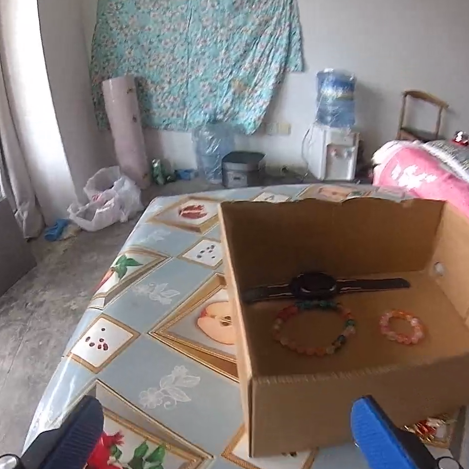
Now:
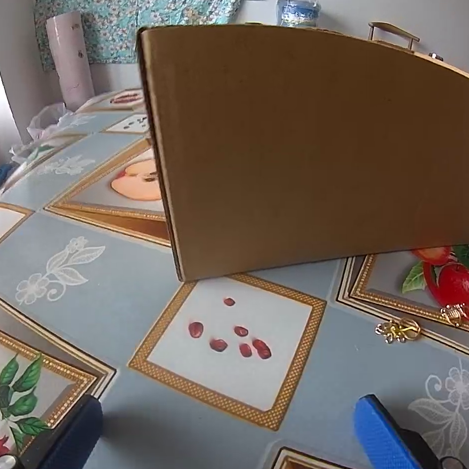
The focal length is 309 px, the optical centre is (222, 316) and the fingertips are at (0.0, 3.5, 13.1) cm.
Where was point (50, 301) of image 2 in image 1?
[166, 409]
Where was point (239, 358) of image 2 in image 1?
[279, 455]
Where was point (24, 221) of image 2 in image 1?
[134, 341]
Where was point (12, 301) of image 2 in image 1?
[137, 404]
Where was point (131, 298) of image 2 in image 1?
[220, 415]
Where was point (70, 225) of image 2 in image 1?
[171, 353]
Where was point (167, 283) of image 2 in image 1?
[239, 408]
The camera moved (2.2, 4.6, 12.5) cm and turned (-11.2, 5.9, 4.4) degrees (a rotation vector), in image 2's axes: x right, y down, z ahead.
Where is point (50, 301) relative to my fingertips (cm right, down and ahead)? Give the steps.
Same point in image 1: (166, 409)
Lens distortion: too large to triangulate
Depth by eye: about 15.4 cm
Right of the camera: about -9.6 cm
Down from the camera: about -0.8 cm
From the fingertips = (right, down, depth) - fingertips = (-9.6, -0.8, 15.4) - (0.0, 3.5, 13.1) = (-9.6, -4.3, 2.3) cm
Between the fingers? no
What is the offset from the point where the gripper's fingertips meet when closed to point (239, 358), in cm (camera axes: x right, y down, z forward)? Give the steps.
Same point in image 1: (279, 455)
Lens distortion: too large to triangulate
Depth by eye: about 13.6 cm
Right of the camera = (x - centre x) * depth / focal length = (239 - 222) * 13.6 / 309 = 0.7 cm
Down from the camera = (y - centre y) * depth / focal length = (358 - 316) * 13.6 / 309 = 1.8 cm
From the fingertips = (right, down, depth) - fingertips = (0.7, 1.8, 13.6) - (0.0, 3.5, 13.1) = (0.7, -1.7, 0.5) cm
Between the fingers? maybe
